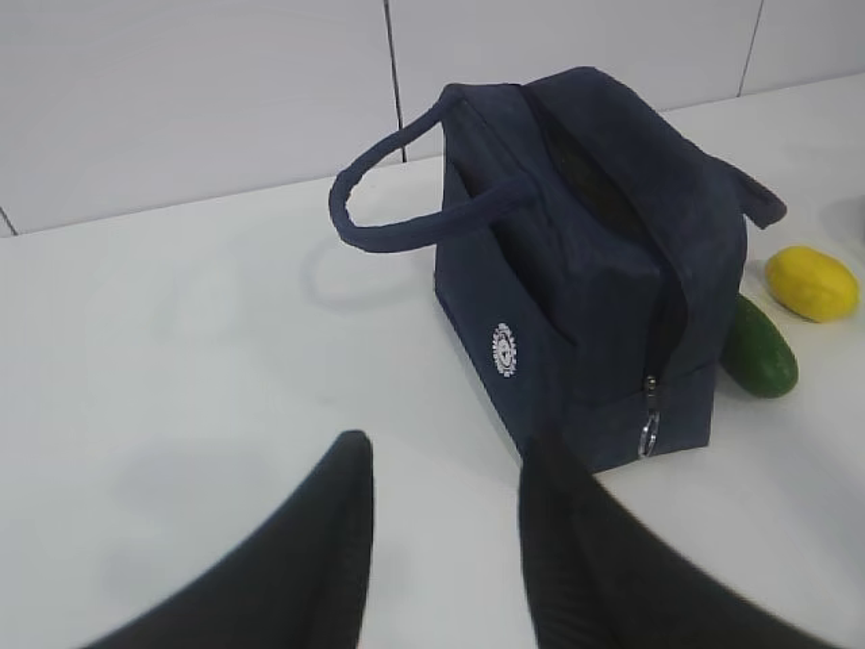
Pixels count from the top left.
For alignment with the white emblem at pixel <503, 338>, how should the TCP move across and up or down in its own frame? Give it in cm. right by 4.1 cm, down by 9.9 cm
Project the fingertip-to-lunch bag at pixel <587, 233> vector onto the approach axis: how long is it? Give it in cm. 23.2 cm
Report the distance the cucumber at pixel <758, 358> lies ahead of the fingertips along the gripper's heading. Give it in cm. 32.4 cm
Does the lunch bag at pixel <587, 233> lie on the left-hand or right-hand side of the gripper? right
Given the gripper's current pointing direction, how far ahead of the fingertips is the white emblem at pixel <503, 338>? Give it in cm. 29.1 cm
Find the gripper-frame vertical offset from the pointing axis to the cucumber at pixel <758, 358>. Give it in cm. down by 12.8 cm
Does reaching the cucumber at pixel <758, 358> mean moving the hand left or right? right
